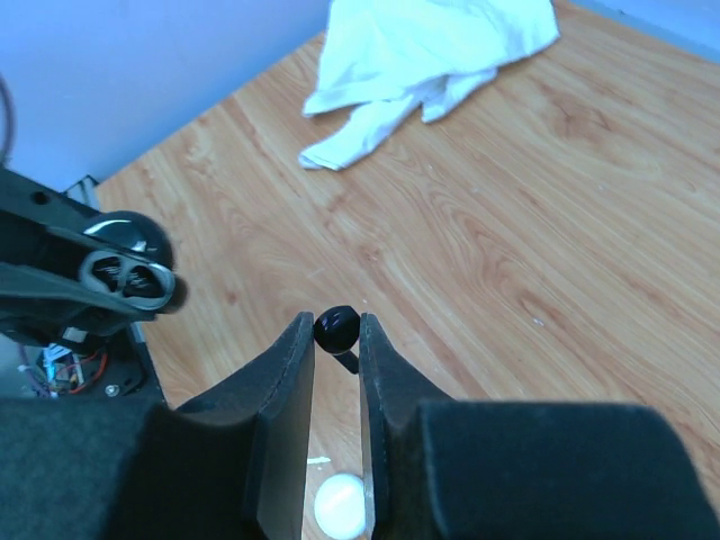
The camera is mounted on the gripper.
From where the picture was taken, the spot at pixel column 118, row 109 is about 66.4 centimeters away.
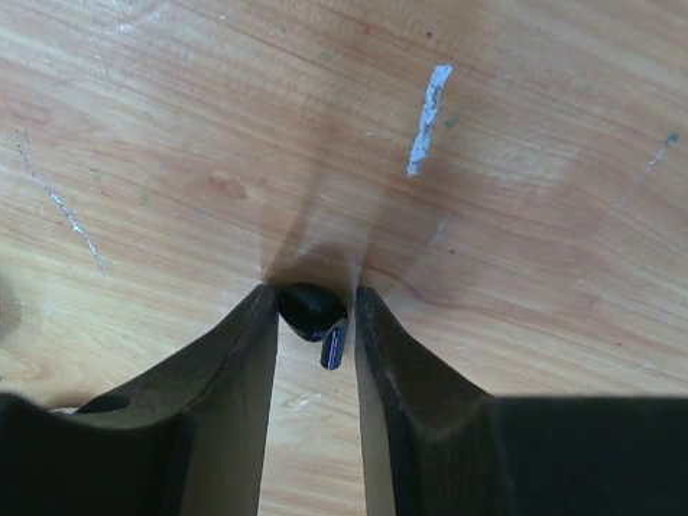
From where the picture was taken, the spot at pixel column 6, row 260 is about 14.9 centimeters away.
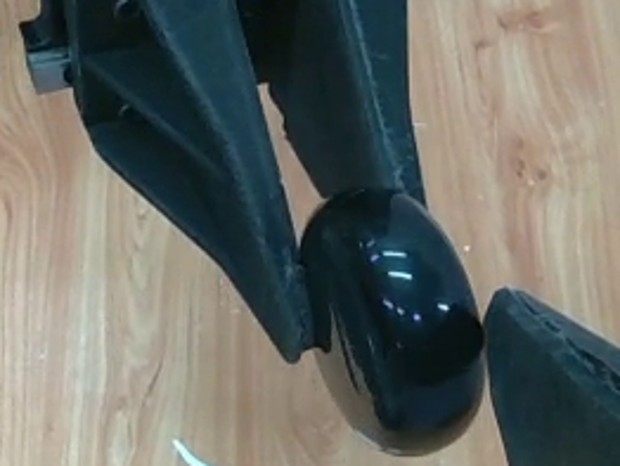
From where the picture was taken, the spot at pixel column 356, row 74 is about 18.0 centimeters away.
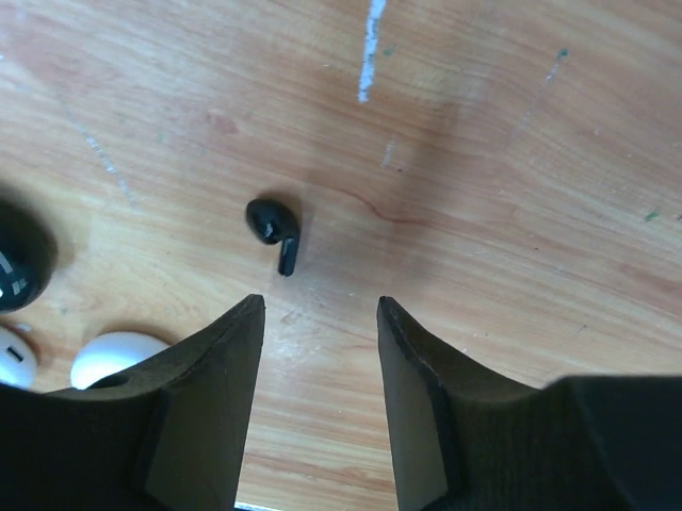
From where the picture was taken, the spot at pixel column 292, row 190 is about 13.7 centimeters away.
